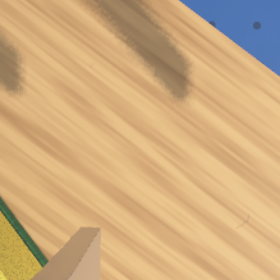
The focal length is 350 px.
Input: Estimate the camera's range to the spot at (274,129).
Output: About 17.4cm.
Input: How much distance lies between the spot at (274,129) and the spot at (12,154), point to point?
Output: Close to 14.1cm.
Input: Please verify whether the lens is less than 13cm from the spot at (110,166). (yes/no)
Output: no
